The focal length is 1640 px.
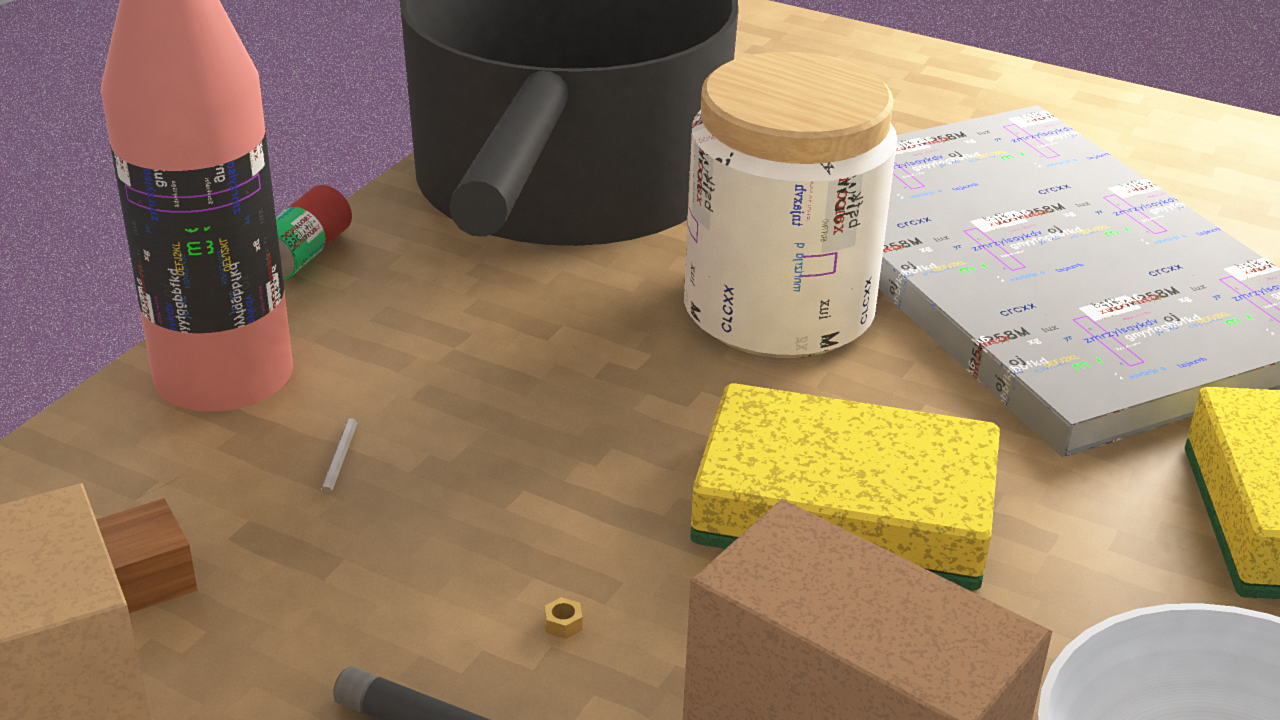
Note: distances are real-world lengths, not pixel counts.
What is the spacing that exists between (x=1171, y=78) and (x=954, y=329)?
2.396 metres

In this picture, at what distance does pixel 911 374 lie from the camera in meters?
0.729

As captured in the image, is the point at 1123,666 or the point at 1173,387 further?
the point at 1173,387

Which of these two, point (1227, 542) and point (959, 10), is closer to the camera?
point (1227, 542)

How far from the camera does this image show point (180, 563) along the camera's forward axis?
0.594 meters

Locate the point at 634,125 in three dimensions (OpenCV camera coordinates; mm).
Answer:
(-3, -112, 781)

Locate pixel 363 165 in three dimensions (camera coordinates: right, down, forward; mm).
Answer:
(-438, -308, 2598)

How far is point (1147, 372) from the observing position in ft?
2.312

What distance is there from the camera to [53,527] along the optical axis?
0.496 metres

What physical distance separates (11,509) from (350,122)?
227.8 centimetres

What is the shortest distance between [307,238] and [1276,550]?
44.6cm

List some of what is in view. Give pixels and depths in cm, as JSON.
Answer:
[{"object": "book", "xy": [1072, 279], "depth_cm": 76.5}]

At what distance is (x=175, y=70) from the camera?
0.612m

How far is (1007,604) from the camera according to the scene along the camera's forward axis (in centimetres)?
60.9

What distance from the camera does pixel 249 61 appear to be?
2.095 ft

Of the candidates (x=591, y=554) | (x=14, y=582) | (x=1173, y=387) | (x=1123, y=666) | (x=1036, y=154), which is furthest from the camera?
(x=1036, y=154)

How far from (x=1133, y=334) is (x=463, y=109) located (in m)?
0.327

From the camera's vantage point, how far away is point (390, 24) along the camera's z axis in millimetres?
3048
